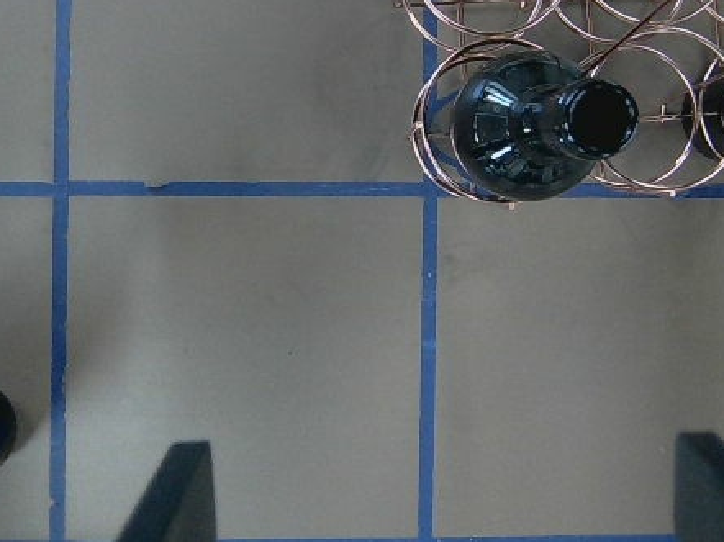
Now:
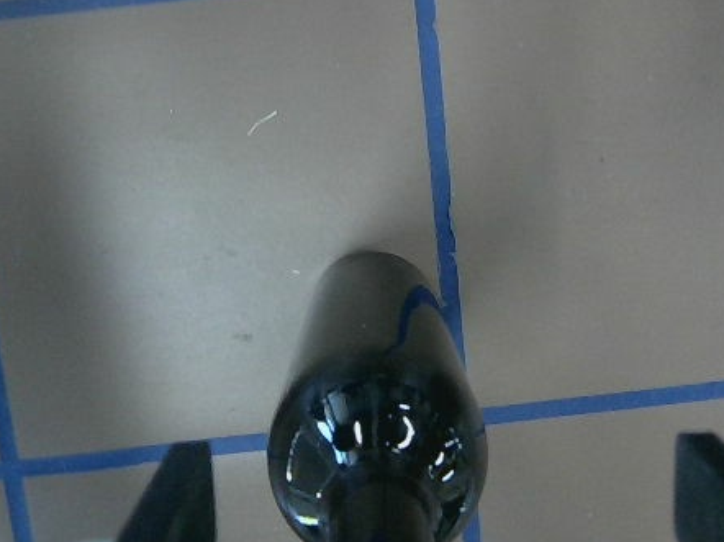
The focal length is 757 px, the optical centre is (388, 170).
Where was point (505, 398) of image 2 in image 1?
[94, 534]
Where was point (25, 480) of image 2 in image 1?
out of view
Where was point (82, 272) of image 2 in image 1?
out of view
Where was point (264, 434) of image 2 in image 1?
out of view
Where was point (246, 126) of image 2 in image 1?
out of view
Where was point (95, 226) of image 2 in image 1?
out of view
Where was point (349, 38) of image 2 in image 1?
[0, 238]
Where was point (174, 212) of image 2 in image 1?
out of view
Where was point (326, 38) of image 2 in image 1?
out of view
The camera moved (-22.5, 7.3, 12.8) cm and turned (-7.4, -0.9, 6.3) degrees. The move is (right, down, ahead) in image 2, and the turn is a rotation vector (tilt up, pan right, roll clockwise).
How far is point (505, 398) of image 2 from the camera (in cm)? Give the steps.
Match in image 1: (94, 534)
Lens distortion: small
With the camera's turn undone = (94, 534) rotated by (7.4, 0.9, -6.3) degrees = (157, 446)
Disparity in x = 157 − 505 = -348 px
Pixels from centre = 157 − 388 = -231 px
Depth = (focal length × move right − pixels from centre × move ahead) ÷ disparity = (757 × (-22.5) − (-231) × 12.8) ÷ (-348) = (-17032.5 − (-2956.8)) ÷ (-348) = -14075.7 ÷ (-348) = 40.4 cm
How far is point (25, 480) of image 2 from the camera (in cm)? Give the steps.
Match in image 1: out of view, so can't triangulate
Estimated depth ≈ 40.1 cm
